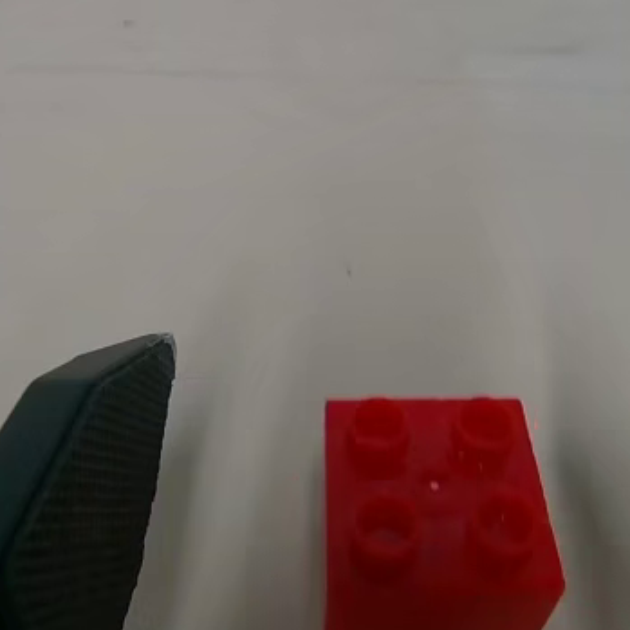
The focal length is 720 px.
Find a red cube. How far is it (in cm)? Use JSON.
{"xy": [437, 538], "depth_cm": 8.6}
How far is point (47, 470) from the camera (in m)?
0.06
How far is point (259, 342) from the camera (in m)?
0.15
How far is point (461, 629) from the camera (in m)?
0.09
